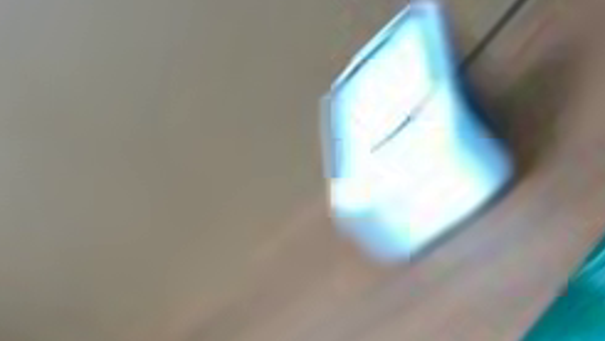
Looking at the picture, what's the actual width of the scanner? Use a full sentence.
A grasp on the scanner requires a jaw opening of about 10.5 centimeters.
